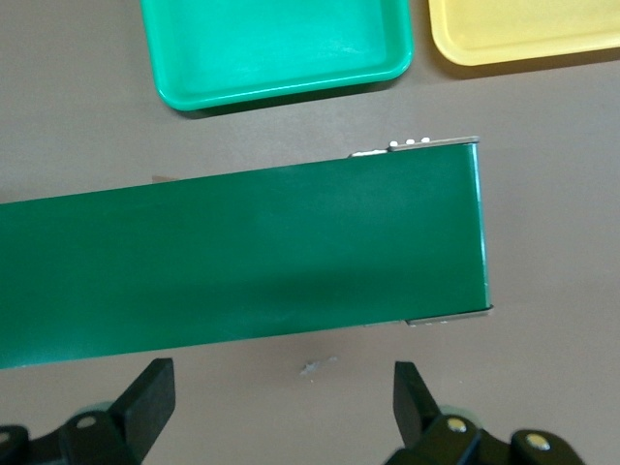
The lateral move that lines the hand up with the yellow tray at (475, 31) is 17.8cm to the right.
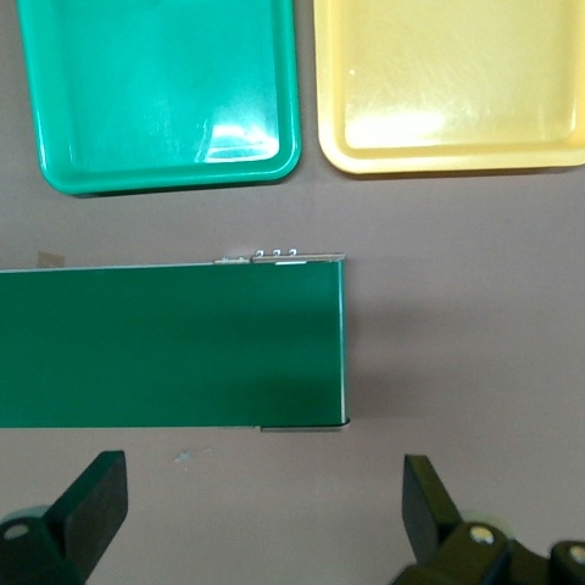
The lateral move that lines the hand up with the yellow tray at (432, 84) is 13.7cm to the right.
